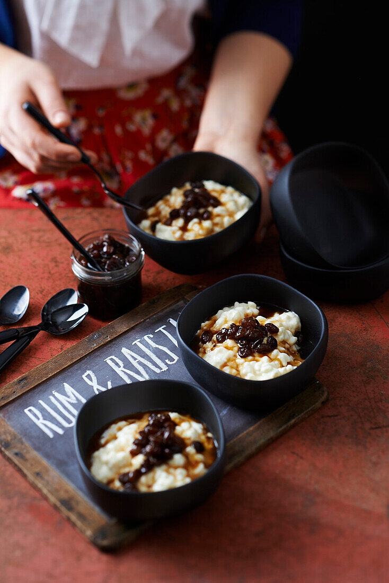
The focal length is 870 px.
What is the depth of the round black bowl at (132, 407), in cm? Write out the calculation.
Edge pixels: (75, 451), (225, 451)
Real size ≈ 11.6 cm
Size in pixels = 225 − 75 = 150 px
Depth = focal length × real size / size in pixels = 870 × 11.6 / 150 = 67.3 cm
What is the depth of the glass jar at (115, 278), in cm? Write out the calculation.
Edge pixels: (108, 230), (108, 321)
Real size ≈ 8.5 cm
Size in pixels = 321 − 230 = 91 px
Depth = focal length × real size / size in pixels = 870 × 8.5 / 91 = 81.3 cm
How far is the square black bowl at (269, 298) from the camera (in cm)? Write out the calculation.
Edge pixels: (177, 340), (328, 340)
Real size ≈ 12.9 cm
Size in pixels = 328 − 177 = 151 px
Depth = focal length × real size / size in pixels = 870 × 12.9 / 151 = 74.3 cm
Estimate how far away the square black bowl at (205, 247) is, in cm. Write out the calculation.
Edge pixels: (122, 211), (260, 211)
Real size ≈ 13.6 cm
Size in pixels = 260 − 122 = 138 px
Depth = focal length × real size / size in pixels = 870 × 13.6 / 138 = 85.7 cm
